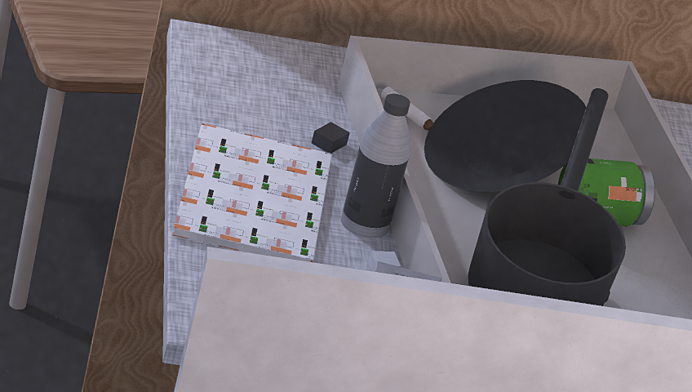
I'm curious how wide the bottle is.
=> approx. 0.06 m
